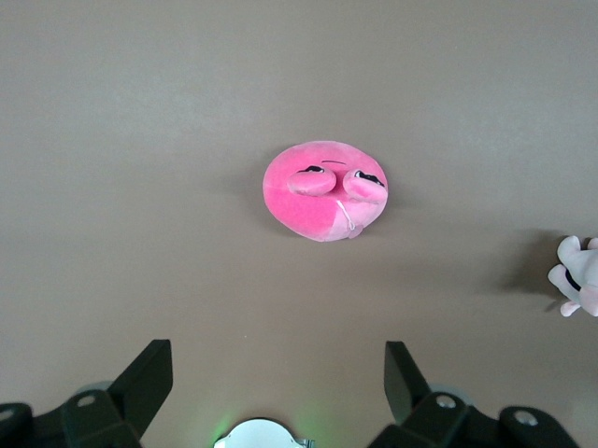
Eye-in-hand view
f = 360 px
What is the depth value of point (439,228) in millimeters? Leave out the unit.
620
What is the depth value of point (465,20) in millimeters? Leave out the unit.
553
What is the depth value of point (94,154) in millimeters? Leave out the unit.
608
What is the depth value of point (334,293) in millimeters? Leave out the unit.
648
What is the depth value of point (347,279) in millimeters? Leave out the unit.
642
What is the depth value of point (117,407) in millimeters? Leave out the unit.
113
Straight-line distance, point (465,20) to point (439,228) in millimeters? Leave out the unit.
329
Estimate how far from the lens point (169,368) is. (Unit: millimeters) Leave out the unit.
154
